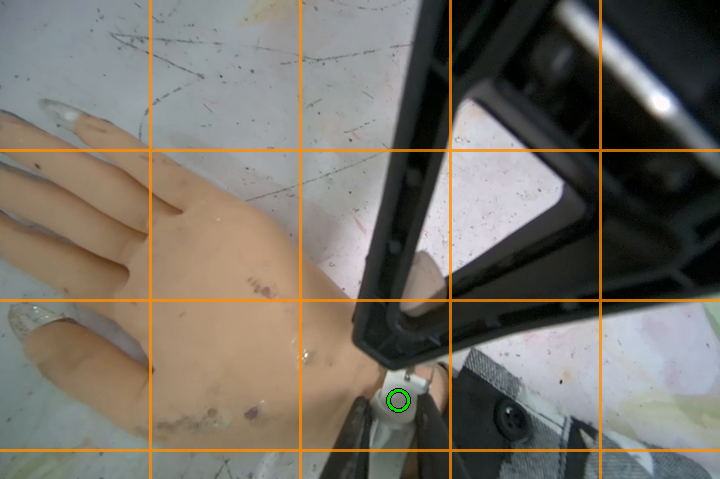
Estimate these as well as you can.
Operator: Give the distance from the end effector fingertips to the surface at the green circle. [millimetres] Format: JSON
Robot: {"answer_mm": 7}
